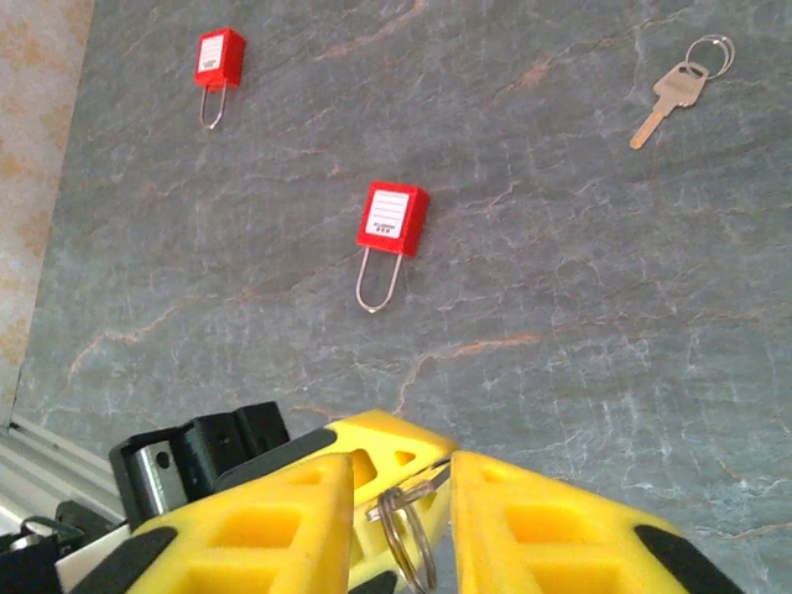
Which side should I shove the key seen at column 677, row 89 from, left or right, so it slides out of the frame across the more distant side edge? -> right
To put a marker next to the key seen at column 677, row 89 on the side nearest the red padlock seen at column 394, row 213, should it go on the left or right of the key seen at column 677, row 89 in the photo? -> left
